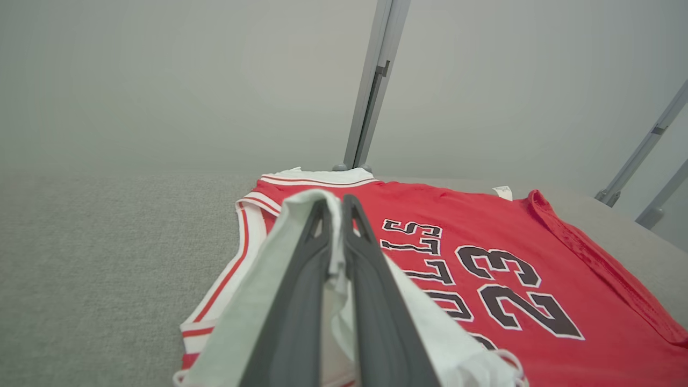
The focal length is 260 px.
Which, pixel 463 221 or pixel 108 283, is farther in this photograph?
pixel 463 221

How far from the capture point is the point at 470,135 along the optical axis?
74.0cm

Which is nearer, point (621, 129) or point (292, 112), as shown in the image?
point (292, 112)

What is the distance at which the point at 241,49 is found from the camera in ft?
1.627

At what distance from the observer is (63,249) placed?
0.193 meters

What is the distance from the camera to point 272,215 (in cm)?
26.6

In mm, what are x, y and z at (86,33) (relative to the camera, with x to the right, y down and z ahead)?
(-445, -266, 423)

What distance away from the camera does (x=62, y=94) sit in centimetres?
46.1

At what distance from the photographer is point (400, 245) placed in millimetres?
265

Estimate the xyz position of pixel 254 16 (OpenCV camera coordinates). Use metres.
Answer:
(-0.165, -0.314, 0.472)

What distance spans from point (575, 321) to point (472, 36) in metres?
0.596

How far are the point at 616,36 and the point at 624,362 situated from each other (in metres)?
0.882

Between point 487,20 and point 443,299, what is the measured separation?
63.5 cm

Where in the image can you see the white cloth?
(336, 253)

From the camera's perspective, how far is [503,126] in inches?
29.44

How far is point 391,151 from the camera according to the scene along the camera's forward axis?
71.1cm

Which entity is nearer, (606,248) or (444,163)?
(606,248)

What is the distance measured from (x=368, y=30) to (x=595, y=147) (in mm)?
919
